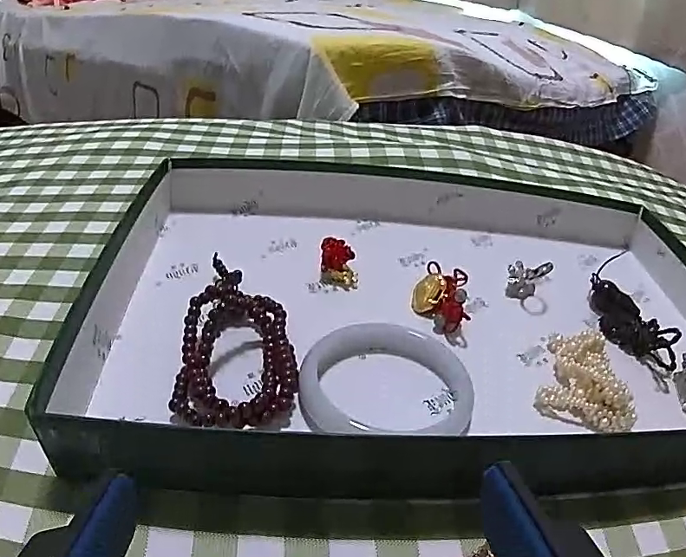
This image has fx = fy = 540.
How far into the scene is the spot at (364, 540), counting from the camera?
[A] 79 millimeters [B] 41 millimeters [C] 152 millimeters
[C]

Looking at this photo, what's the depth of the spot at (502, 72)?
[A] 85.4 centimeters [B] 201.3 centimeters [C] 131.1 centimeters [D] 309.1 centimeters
[A]

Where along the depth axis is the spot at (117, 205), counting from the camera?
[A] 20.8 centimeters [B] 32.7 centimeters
[B]

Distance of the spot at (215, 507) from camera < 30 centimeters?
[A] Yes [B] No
[A]

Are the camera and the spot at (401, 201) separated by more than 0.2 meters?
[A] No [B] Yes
[B]

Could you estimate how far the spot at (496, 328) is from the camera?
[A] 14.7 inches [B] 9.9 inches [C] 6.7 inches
[B]

